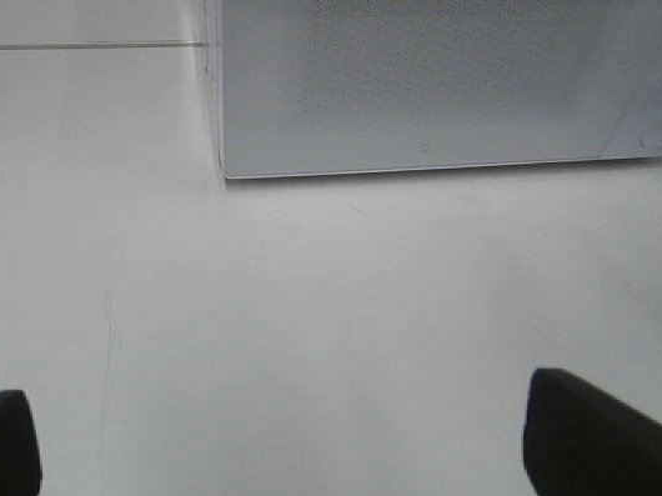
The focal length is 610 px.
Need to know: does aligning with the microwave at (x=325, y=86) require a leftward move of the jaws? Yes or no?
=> No.
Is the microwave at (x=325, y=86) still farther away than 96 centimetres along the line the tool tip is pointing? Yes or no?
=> No.
